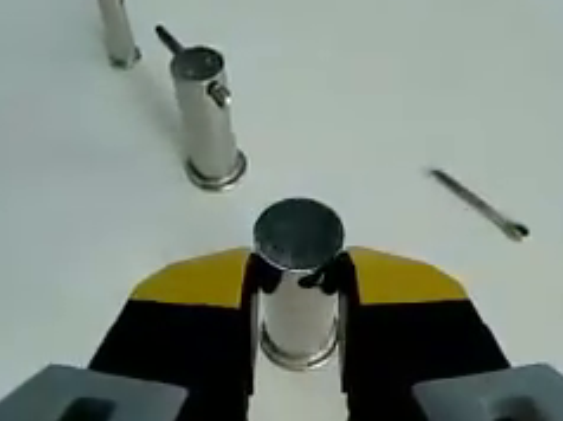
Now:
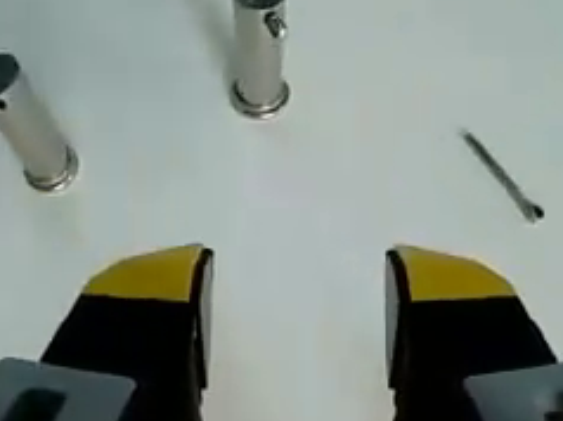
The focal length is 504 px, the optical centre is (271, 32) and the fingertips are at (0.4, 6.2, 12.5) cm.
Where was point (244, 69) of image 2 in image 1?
[196, 143]
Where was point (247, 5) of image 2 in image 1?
[187, 78]
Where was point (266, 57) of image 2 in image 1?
[216, 129]
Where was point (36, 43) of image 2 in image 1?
out of view
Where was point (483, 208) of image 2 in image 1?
[463, 236]
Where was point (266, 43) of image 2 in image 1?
[213, 114]
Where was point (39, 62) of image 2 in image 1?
out of view
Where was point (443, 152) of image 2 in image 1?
[413, 192]
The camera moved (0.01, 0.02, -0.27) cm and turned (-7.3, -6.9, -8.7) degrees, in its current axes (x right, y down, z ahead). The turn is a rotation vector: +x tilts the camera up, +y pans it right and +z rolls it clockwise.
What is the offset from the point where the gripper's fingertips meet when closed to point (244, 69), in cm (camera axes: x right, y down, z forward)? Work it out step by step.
Same point in image 1: (196, 143)
Lens distortion: small
Corrected for the turn = (196, 143) rotated by (7.3, 6.9, 8.7) degrees = (247, 69)
Shift in x = 247 - 244 = 3 px, too small to triangulate
Depth ~ 20.5 cm
Right of the camera = (x - centre x) * depth / focal length = (244 - 271) * 20.5 / 504 = -1.1 cm
Down from the camera = (y - centre y) * depth / focal length = (69 - 32) * 20.5 / 504 = 1.5 cm
Offset = (right, down, depth) - fingertips = (-1.1, 1.5, 20.5) - (0.4, 6.2, 12.5) = (-1.5, -4.7, 8.0) cm
Between the fingers? no
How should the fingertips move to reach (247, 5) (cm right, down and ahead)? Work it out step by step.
Same point in image 1: (187, 78)
Lens distortion: small
Corrected for the turn = (187, 78) rotated by (7.3, 6.9, 8.7) degrees = (247, 5)
Shift in x = 247 - 247 = 0 px, too small to triangulate
Depth ~ 17.7 cm
Right of the camera = (x - centre x) * depth / focal length = (247 - 271) * 17.7 / 504 = -0.8 cm
Down from the camera = (y - centre y) * depth / focal length = (5 - 32) * 17.7 / 504 = -0.9 cm
Offset = (right, down, depth) - fingertips = (-0.8, -0.9, 17.7) - (0.4, 6.2, 12.5) = (-1.2, -7.1, 5.2) cm
Between the fingers? no
